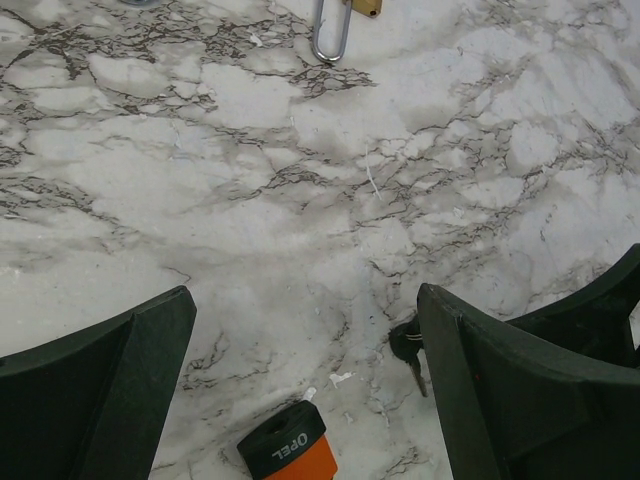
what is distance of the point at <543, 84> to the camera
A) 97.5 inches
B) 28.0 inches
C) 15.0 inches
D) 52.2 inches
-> C
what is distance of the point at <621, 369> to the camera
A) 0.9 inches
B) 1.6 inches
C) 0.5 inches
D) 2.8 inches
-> D
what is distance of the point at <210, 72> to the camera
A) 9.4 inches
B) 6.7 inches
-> A
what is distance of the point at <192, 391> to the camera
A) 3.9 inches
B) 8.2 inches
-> B
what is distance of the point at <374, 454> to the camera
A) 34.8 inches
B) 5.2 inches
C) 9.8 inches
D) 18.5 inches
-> C
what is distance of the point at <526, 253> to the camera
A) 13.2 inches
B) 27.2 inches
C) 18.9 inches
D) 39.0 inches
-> A
